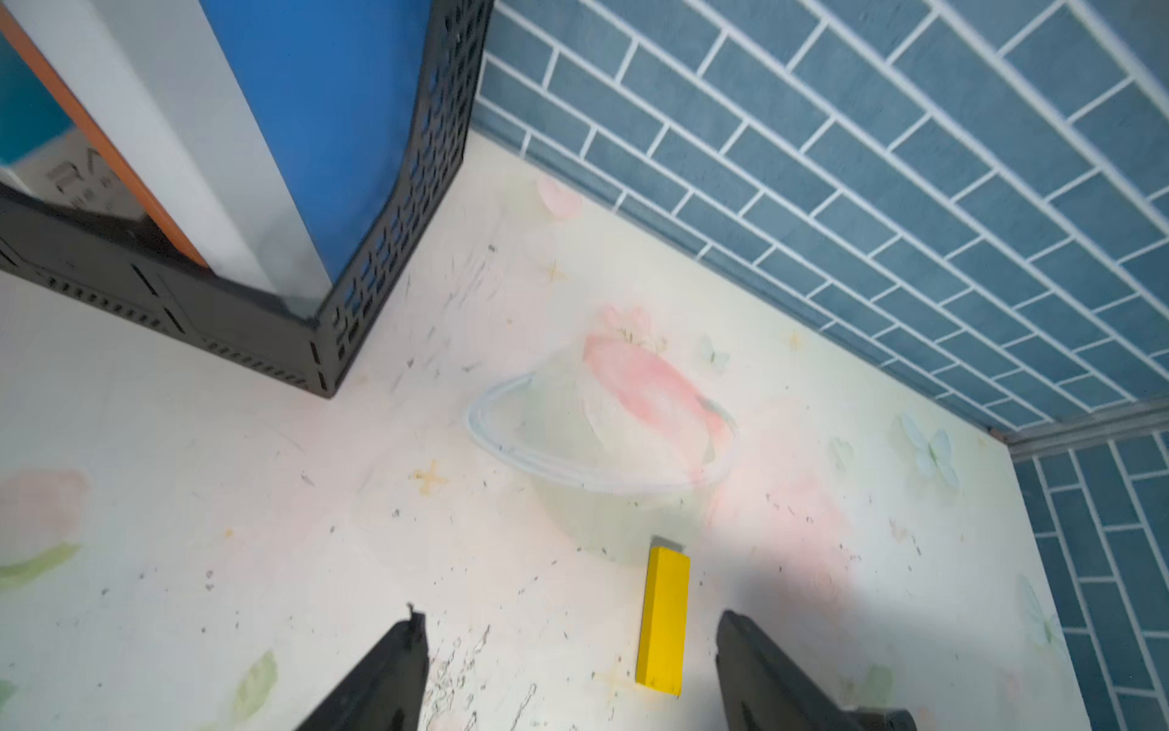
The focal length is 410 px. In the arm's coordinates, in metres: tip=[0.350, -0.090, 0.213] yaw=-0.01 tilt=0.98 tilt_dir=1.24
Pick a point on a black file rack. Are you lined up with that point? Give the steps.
Black file rack: pixel (392, 253)
Going straight down, the gripper lands at: (437, 603)
Offset right in the picture ≈ -0.065 m
Offset up in the picture ≈ 0.213 m
Picture right, in the arm's axes = (cos(yaw), sin(yaw)) = (cos(-0.01), sin(-0.01)) = (1.000, -0.010)
Picture up, in the arm's axes = (-sin(yaw), cos(yaw)) = (0.010, 1.000)
Move = offset right × picture right + offset up × picture up = -0.065 × (1.000, -0.010) + 0.213 × (0.010, 1.000) = (-0.063, 0.214) m
New position = tip + move = (0.350, -0.090) + (-0.063, 0.214) = (0.287, 0.124) m
Length of the move = √((-0.063)² + 0.214²) = 0.223 m
Lined up (within 0.02 m)? 0.223 ≥ 0.02, so no
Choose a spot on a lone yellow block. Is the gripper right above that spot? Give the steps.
Lone yellow block: pixel (663, 622)
Going straight down, the gripper lands at: (437, 603)
Offset right in the picture ≈ 0.160 m
Offset up in the picture ≈ -0.014 m
Picture right, in the arm's axes = (cos(yaw), sin(yaw)) = (cos(-0.01), sin(-0.01)) = (1.000, -0.010)
Picture up, in the arm's axes = (-sin(yaw), cos(yaw)) = (0.010, 1.000)
Move = offset right × picture right + offset up × picture up = 0.160 × (1.000, -0.010) + (-0.014) × (0.010, 1.000) = (0.160, -0.016) m
New position = tip + move = (0.350, -0.090) + (0.160, -0.016) = (0.510, -0.106) m
Length of the move = √(0.160² + (-0.016)²) = 0.161 m
Lined up (within 0.02 m)? 0.161 ≥ 0.02, so no
